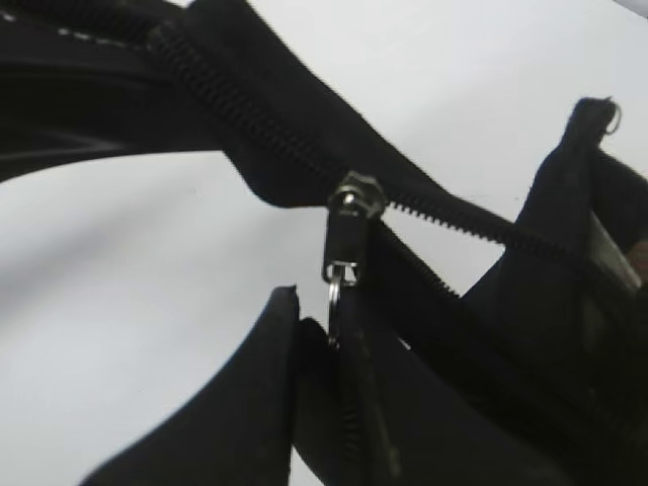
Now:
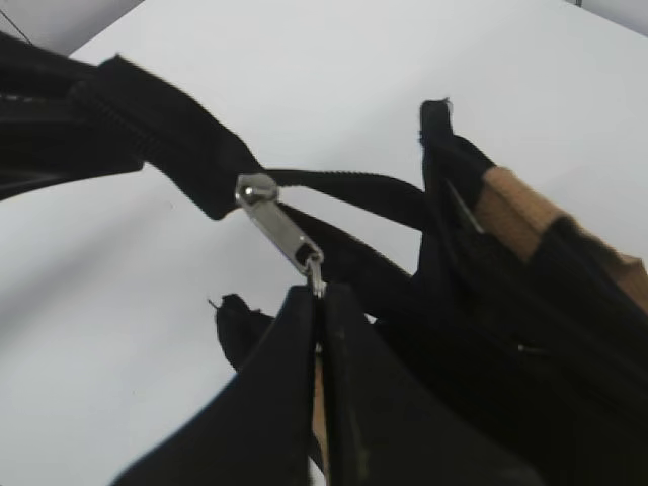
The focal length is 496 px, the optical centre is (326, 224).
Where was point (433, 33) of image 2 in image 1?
[505, 36]
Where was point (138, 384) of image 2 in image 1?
[152, 379]
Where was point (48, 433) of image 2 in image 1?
[48, 421]
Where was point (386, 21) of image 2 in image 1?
[452, 18]
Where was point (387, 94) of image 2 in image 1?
[449, 95]
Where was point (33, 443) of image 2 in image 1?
[32, 430]
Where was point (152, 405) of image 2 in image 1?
[166, 405]
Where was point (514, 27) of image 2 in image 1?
[596, 39]
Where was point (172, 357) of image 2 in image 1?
[192, 355]
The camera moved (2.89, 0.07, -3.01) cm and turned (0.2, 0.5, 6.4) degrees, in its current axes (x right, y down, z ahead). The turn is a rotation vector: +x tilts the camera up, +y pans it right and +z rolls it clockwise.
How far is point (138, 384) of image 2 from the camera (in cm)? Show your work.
Match in image 1: (152, 379)
Lens distortion: small
With the camera's turn undone = (152, 379) rotated by (-0.2, -0.5, -6.4) degrees = (165, 400)
Shift in x = 165 - 138 = 27 px
Pixels from centre = 165 - 326 = -161 px
Depth = (focal length * move right - pixels from centre * move ahead) / shift = (496 * 2.89 - (-161) * (-3.01)) / 27 = (1433.44 - 484.61) / 27 = 948.83 / 27 = 35.1 cm
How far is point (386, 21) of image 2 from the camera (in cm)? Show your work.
Match in image 1: (452, 18)
Lens distortion: small
With the camera's turn undone = (452, 18) rotated by (-0.2, -0.5, -6.4) degrees = (424, 8)
Shift in x = 424 - 386 = 38 px
Pixels from centre = 424 - 326 = 98 px
Depth = (focal length * move right - pixels from centre * move ahead) / shift = (496 * 2.89 - 98 * (-3.01)) / 38 = (1433.44 - (-294.98)) / 38 = 1728.42 / 38 = 45.5 cm
